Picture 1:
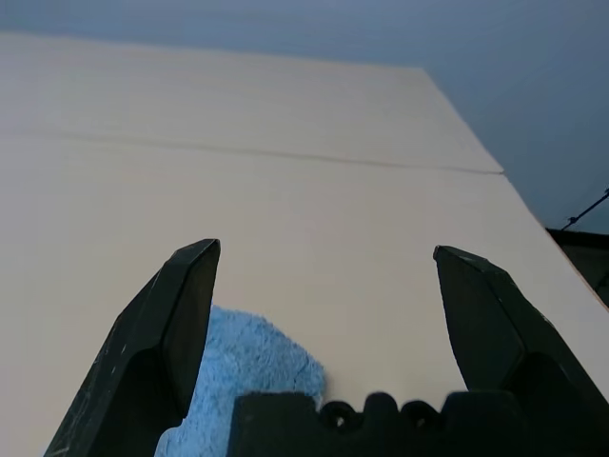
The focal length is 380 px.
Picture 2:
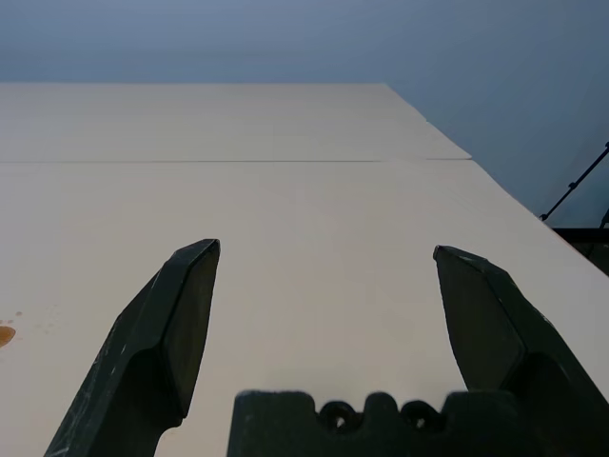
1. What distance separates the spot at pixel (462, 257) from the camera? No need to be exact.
11 cm.
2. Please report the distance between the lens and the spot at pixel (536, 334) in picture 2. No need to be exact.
8 cm or so.
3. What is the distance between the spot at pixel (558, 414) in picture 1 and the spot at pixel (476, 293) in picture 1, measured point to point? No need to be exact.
3 cm or so.
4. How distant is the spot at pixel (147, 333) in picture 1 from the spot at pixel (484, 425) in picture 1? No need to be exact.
Roughly 6 cm.
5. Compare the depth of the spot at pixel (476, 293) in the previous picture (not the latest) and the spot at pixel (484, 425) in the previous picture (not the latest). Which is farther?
The spot at pixel (476, 293) in the previous picture (not the latest) is farther.
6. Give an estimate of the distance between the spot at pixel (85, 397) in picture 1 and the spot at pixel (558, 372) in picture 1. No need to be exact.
approx 9 cm
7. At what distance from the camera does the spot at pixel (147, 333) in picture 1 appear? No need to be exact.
Approximately 7 cm.
